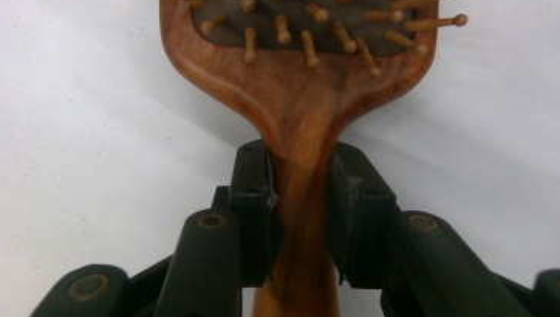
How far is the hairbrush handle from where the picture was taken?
The camera is 8.1 cm from the hairbrush handle.

